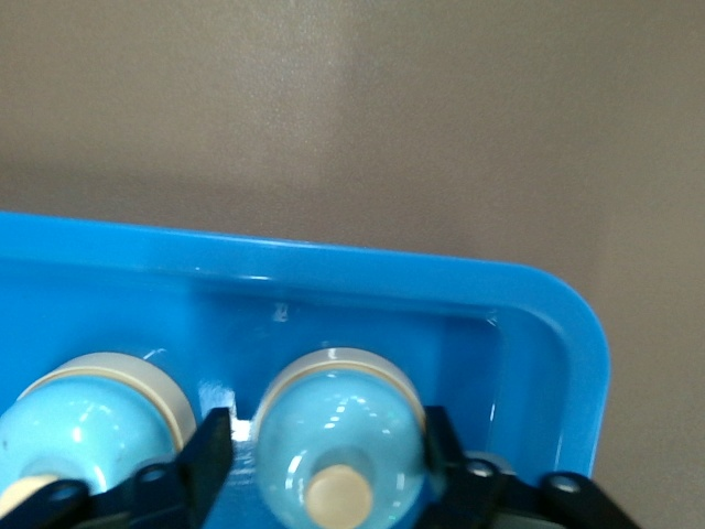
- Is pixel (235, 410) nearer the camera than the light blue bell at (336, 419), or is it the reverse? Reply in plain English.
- In the comparison between pixel (235, 410) and the light blue bell at (336, 419), the closer to the camera is the light blue bell at (336, 419).
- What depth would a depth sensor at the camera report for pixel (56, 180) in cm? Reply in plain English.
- The photo places pixel (56, 180) at a depth of 15.6cm.
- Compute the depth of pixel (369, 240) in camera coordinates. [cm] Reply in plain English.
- Pixel (369, 240) has a depth from the camera of 16.2cm.
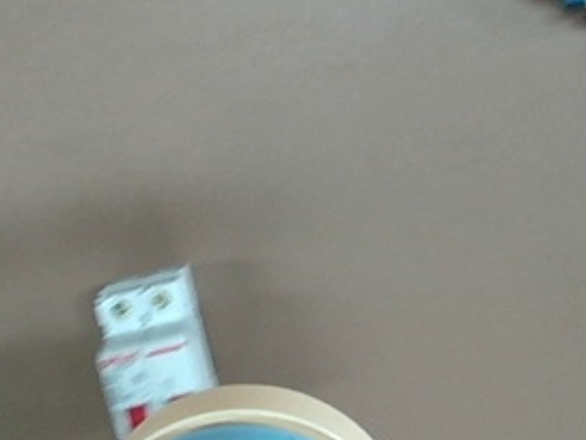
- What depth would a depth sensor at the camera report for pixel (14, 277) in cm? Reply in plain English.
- The photo places pixel (14, 277) at a depth of 38.3cm.
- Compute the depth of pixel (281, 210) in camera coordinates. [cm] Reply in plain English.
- Pixel (281, 210) has a depth from the camera of 38.7cm.
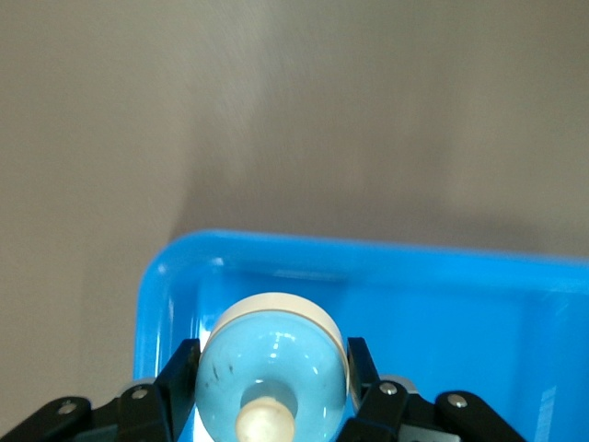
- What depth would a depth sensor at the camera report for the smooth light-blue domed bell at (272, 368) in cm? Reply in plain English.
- The photo places the smooth light-blue domed bell at (272, 368) at a depth of 12.3cm.
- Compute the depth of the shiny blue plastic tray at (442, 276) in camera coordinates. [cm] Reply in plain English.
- The shiny blue plastic tray at (442, 276) has a depth from the camera of 18.1cm.
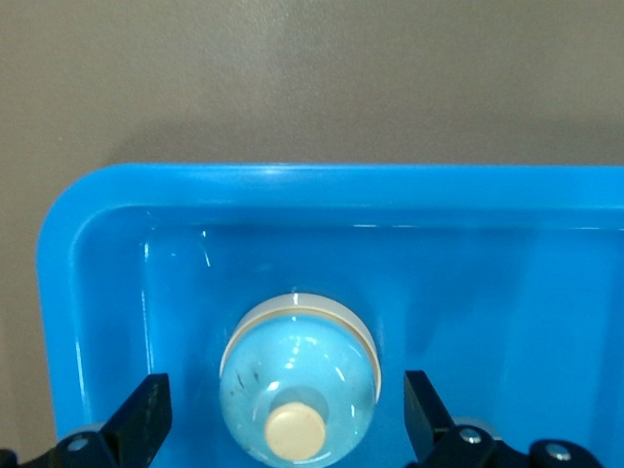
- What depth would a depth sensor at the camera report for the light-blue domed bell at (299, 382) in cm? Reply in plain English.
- The photo places the light-blue domed bell at (299, 382) at a depth of 13.3cm.
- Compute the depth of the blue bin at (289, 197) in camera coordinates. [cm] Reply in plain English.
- The blue bin at (289, 197) has a depth from the camera of 13.0cm.
